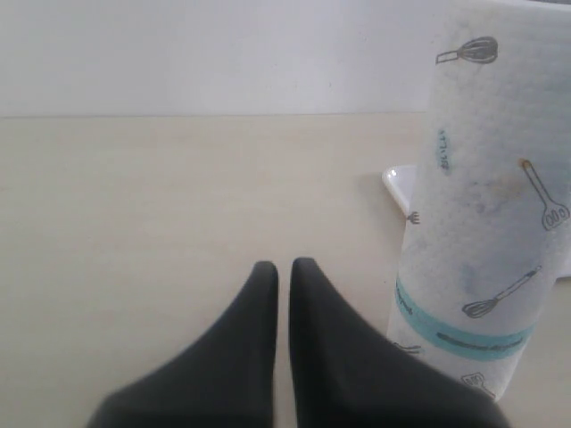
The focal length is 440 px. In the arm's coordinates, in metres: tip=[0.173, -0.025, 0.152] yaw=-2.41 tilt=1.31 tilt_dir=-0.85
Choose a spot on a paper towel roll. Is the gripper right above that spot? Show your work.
Paper towel roll: at (486, 245)
Where the gripper would land: below the image
Offset right in the image ~ 0.095 m
Offset up in the image ~ 0.076 m
Image right, in the arm's axes = (cos(yaw), sin(yaw)) = (cos(-2.41), sin(-2.41)) = (-0.744, -0.668)
Image up, in the arm's axes = (-sin(yaw), cos(yaw)) = (0.668, -0.744)
Move = offset right * image right + offset up * image up = 0.095 * (-0.744, -0.668) + 0.076 * (0.668, -0.744) = (-0.020, -0.120) m
Target = tip + move = (0.173, -0.025) + (-0.020, -0.120) = (0.153, -0.145) m
Distance to move = sqrt((-0.020)**2 + (-0.120)**2) = 0.122 m
Lined up (within 0.02 m)? 0.122 >= 0.02, so no
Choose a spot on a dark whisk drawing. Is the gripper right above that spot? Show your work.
Dark whisk drawing: at (480, 51)
Where the gripper would land: below the image
Offset right in the image ~ 0.073 m
Offset up in the image ~ 0.095 m
Image right, in the arm's axes = (cos(yaw), sin(yaw)) = (cos(-2.41), sin(-2.41)) = (-0.744, -0.668)
Image up, in the arm's axes = (-sin(yaw), cos(yaw)) = (0.668, -0.744)
Move = offset right * image right + offset up * image up = 0.073 * (-0.744, -0.668) + 0.095 * (0.668, -0.744) = (0.009, -0.119) m
Target = tip + move = (0.173, -0.025) + (0.009, -0.119) = (0.182, -0.144) m
Distance to move = sqrt(0.009**2 + (-0.119)**2) = 0.119 m
Lined up (within 0.02 m)? 0.119 >= 0.02, so no
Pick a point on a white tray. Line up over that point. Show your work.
White tray: at (397, 177)
Where the gripper would land: below the image
Offset right in the image ~ 0.136 m
Offset up in the image ~ 0.344 m
Image right, in the arm's axes = (cos(yaw), sin(yaw)) = (cos(-2.41), sin(-2.41)) = (-0.744, -0.668)
Image up, in the arm's axes = (-sin(yaw), cos(yaw)) = (0.668, -0.744)
Move = offset right * image right + offset up * image up = 0.136 * (-0.744, -0.668) + 0.344 * (0.668, -0.744) = (0.129, -0.347) m
Target = tip + move = (0.173, -0.025) + (0.129, -0.347) = (0.302, -0.372) m
Distance to move = sqrt(0.129**2 + (-0.347)**2) = 0.370 m
Lined up before the move (within 0.02 m)? 0.370 >= 0.02, so no
